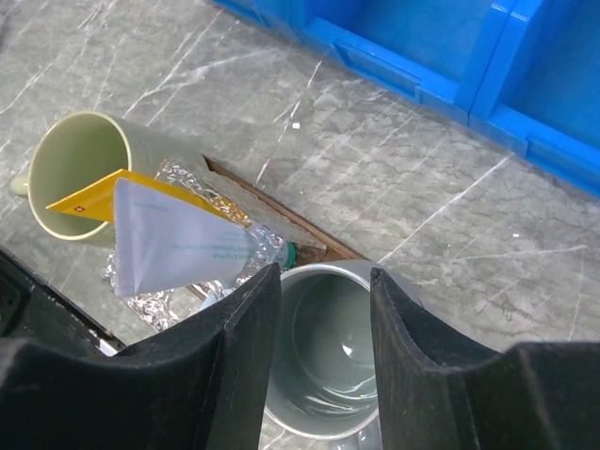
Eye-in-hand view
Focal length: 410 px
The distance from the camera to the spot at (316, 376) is 27 cm.
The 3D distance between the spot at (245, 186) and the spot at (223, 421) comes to 29 cm.
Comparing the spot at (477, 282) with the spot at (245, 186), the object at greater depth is the spot at (245, 186).
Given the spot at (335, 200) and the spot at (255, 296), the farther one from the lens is the spot at (335, 200).
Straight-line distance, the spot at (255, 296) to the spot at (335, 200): 24 cm.
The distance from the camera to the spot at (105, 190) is 20 cm.
